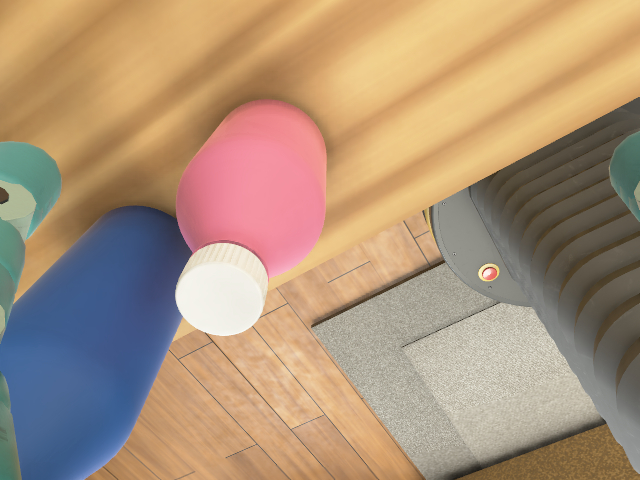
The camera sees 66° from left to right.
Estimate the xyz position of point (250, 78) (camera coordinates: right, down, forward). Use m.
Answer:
(-0.046, -0.106, 0.326)

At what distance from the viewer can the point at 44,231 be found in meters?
0.379

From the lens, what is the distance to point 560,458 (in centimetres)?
161.0

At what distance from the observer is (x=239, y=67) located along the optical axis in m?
0.323

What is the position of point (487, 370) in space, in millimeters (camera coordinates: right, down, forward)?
(524, 408, 1554)

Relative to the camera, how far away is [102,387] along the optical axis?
0.234 m

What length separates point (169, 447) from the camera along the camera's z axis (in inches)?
69.88

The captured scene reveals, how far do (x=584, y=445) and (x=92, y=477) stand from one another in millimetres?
1734

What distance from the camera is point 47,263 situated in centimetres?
39.2

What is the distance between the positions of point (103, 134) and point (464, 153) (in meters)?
0.251

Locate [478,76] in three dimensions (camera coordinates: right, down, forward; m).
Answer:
(0.103, -0.106, 0.323)

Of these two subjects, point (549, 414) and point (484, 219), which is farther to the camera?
point (549, 414)

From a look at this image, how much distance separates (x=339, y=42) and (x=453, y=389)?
1.472 m

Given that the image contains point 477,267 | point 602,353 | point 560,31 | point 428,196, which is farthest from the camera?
point 477,267

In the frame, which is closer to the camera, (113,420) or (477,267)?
(113,420)

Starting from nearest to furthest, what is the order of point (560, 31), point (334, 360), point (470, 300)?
point (560, 31)
point (470, 300)
point (334, 360)

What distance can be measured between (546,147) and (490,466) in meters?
1.317

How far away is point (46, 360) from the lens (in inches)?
8.85

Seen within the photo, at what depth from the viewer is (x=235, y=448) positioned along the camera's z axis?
69.74 inches

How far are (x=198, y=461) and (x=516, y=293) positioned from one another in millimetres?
1299

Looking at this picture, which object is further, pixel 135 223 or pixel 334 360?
pixel 334 360

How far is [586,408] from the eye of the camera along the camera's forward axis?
5.311 feet

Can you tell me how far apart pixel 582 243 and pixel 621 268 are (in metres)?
0.068
